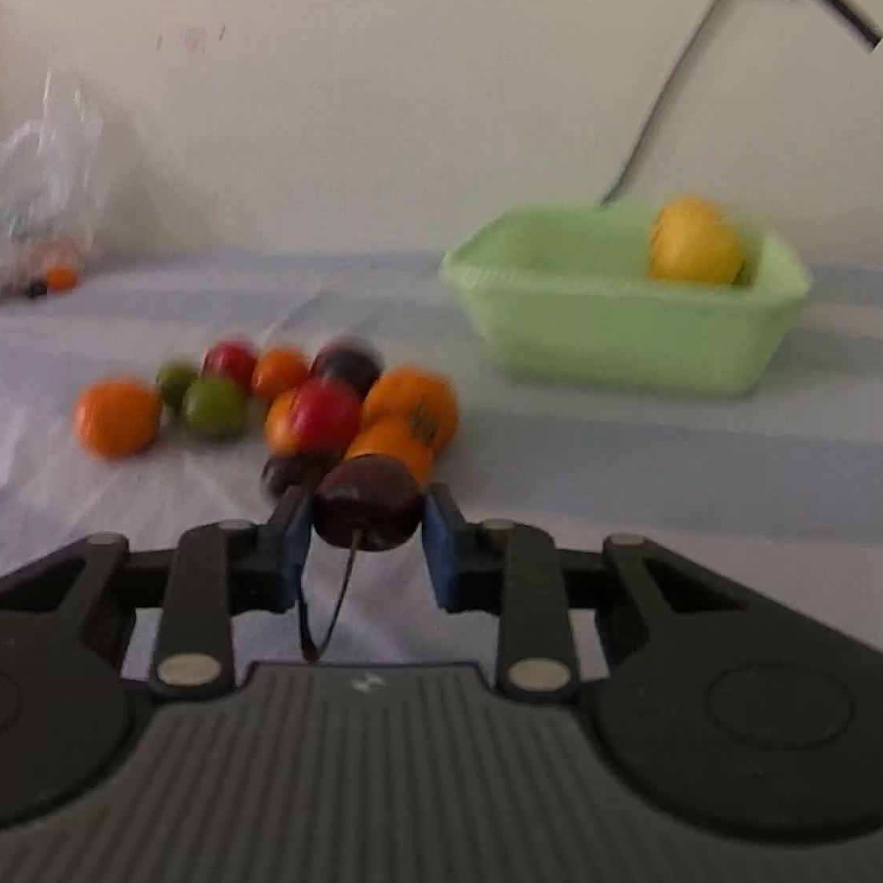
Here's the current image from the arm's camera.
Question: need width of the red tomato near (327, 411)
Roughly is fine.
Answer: 26 millimetres

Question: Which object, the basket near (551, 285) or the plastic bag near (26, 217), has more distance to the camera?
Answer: the plastic bag

